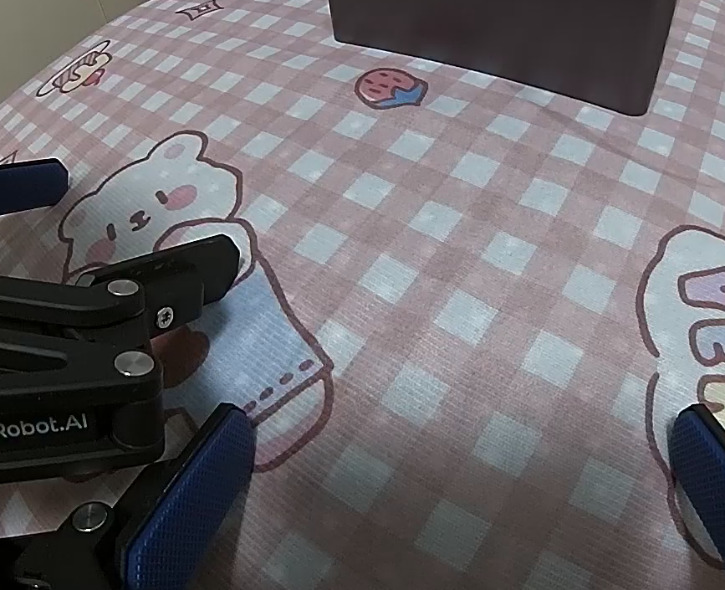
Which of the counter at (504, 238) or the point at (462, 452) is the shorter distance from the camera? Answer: the point at (462, 452)
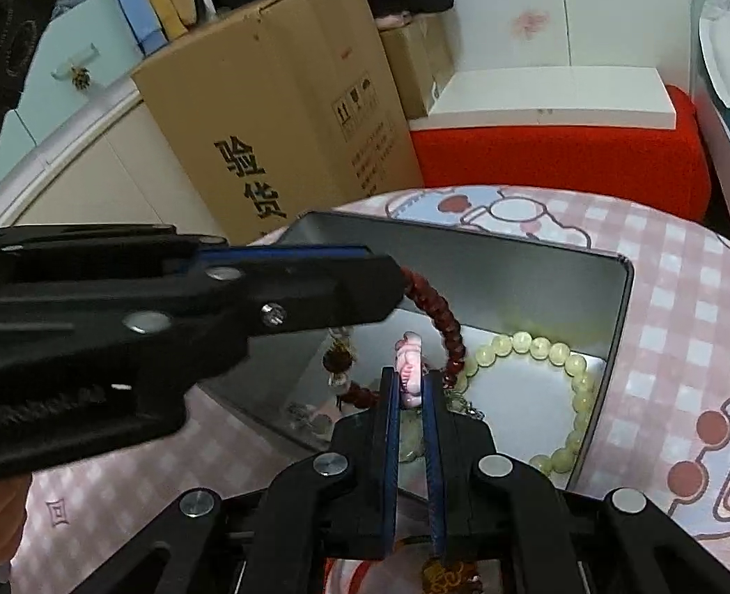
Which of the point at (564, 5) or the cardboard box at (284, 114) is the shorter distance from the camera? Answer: the cardboard box at (284, 114)
